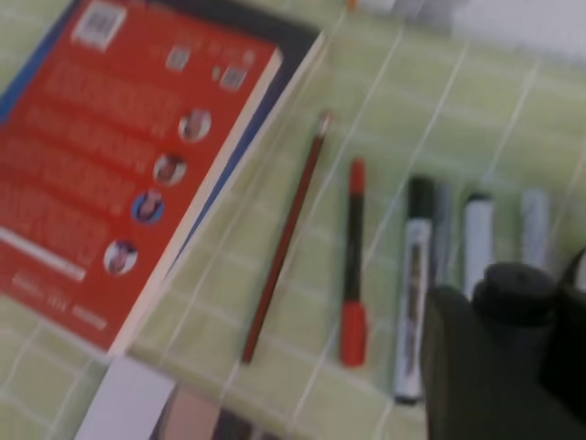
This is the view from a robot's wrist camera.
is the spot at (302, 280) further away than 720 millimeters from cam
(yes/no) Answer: No.
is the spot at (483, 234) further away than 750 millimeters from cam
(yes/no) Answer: No.
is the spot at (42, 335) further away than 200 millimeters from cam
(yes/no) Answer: Yes.
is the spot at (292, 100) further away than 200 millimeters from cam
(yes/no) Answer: Yes.
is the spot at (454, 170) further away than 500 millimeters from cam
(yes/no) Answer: No.
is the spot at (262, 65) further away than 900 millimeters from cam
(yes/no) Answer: No.
